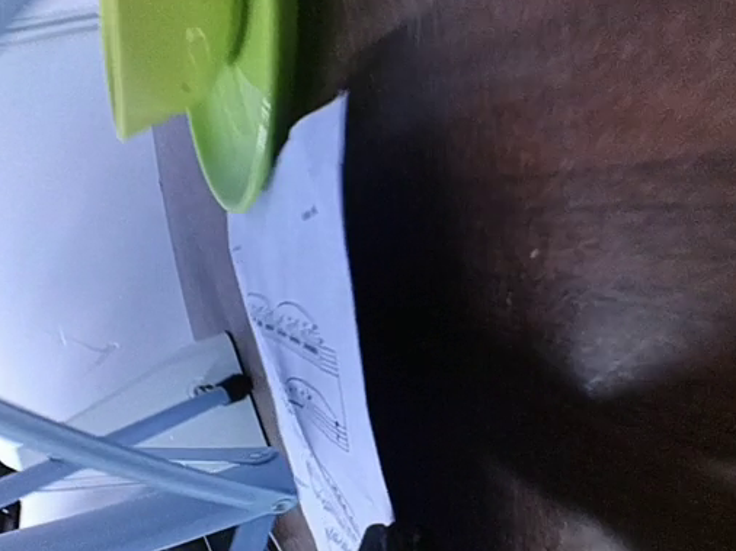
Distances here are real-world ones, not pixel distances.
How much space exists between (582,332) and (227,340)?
0.331m

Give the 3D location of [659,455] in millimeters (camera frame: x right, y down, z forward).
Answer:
(44, 28, 63)

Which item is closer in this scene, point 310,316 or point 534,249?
point 534,249

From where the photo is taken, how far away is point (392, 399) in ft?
0.462

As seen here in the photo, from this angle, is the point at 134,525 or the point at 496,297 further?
the point at 134,525

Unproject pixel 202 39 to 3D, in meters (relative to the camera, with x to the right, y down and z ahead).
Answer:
(-0.058, -0.081, 0.152)

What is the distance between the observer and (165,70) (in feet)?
0.488

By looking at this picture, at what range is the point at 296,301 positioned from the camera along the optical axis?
12.8 cm

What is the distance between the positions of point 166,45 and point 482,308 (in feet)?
0.429

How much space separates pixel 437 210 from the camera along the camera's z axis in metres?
0.101

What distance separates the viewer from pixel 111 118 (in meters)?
0.661

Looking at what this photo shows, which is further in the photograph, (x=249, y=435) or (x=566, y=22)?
(x=249, y=435)

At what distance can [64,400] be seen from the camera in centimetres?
66.9

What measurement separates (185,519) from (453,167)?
133 mm

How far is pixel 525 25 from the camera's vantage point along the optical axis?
6.8 centimetres

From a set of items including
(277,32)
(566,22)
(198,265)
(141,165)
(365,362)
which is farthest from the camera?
(141,165)

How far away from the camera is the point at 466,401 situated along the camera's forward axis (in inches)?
4.22

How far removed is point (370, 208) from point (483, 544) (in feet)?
0.306

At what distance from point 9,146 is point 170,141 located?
0.362m

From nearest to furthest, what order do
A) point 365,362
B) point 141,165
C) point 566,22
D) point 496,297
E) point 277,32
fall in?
point 566,22
point 496,297
point 277,32
point 365,362
point 141,165

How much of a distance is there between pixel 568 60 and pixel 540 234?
0.028 meters

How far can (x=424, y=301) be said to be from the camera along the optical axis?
0.114 m

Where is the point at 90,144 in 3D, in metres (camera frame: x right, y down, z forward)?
(-0.422, -0.198, 0.653)
